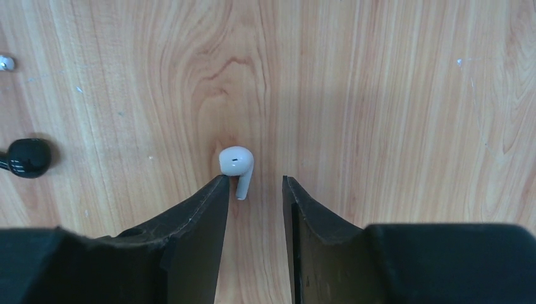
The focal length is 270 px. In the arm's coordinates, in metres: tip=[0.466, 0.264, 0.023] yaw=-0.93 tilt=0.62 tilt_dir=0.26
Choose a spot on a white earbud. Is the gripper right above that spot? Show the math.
White earbud: pixel (235, 156)
Where the gripper would land: (252, 179)
Error right in the picture ≈ -0.010 m
Error up in the picture ≈ 0.015 m
Picture right, in the arm's axes = (cos(yaw), sin(yaw)) = (cos(-0.93), sin(-0.93)) = (0.598, -0.802)
Picture up, in the arm's axes = (-sin(yaw), cos(yaw)) = (0.802, 0.598)
Move = error right × picture right + error up × picture up = -0.010 × (0.598, -0.802) + 0.015 × (0.802, 0.598) = (0.006, 0.017) m
Goal = tip + move = (0.466, 0.264) + (0.006, 0.017) = (0.472, 0.281) m
Distance to move = √(0.006² + 0.017²) = 0.018 m
Lined up (within 0.02 m)? 0.018 < 0.02, so yes
